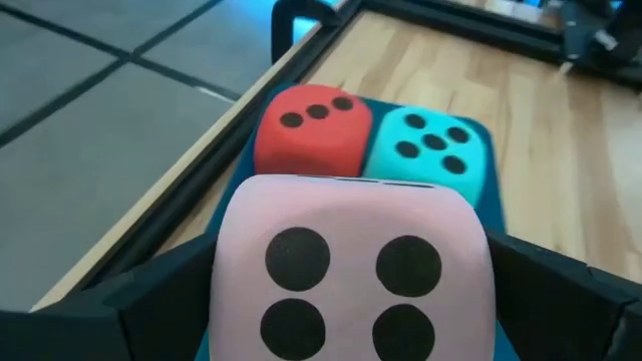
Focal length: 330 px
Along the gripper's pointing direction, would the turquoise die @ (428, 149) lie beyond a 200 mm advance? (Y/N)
N

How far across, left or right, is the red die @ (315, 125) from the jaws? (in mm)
16 mm to the left

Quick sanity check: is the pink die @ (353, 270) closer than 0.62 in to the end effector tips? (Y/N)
N

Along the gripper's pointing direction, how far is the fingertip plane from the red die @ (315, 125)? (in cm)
About 13.4 cm

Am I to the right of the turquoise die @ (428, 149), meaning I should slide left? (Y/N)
N

